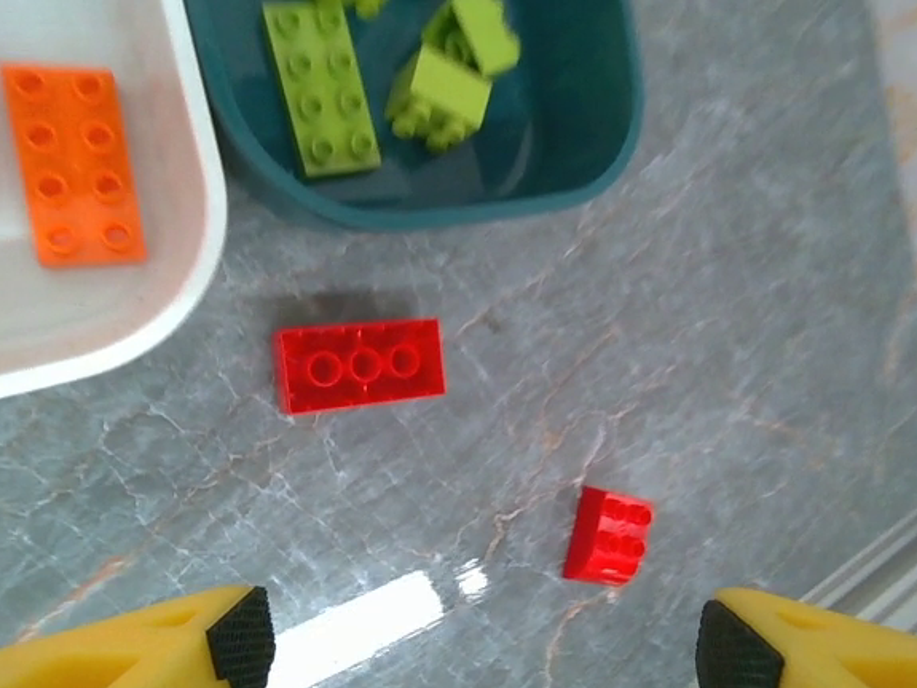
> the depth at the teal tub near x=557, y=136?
Around 0.287 m
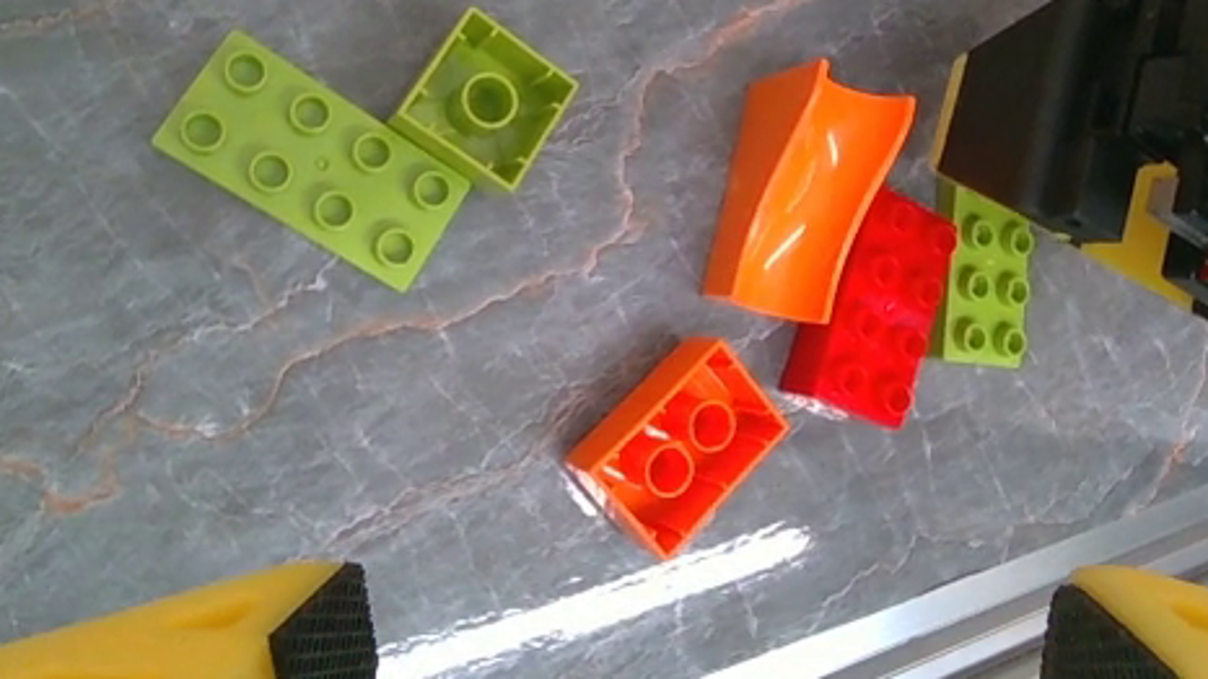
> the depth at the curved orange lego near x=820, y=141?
Around 0.272 m
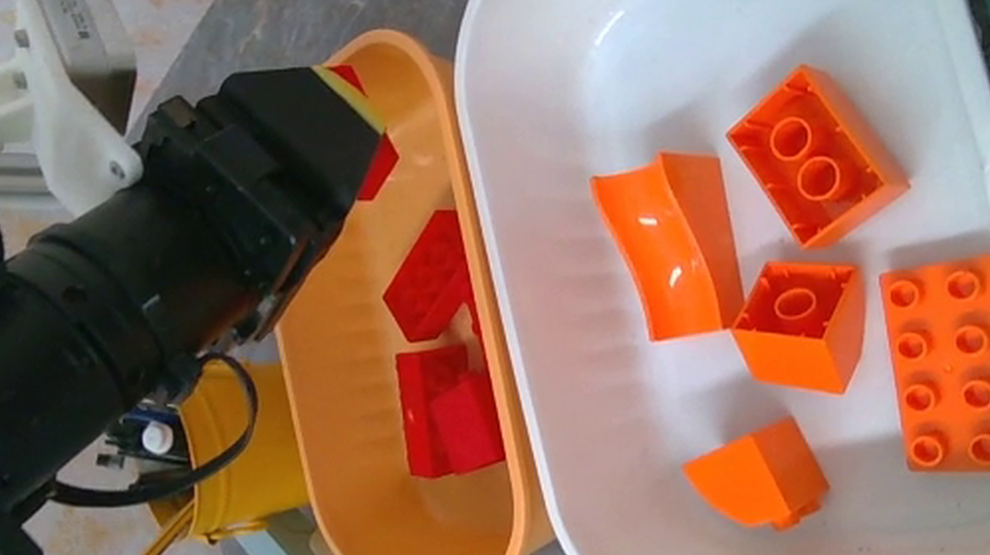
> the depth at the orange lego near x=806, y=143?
Around 0.245 m
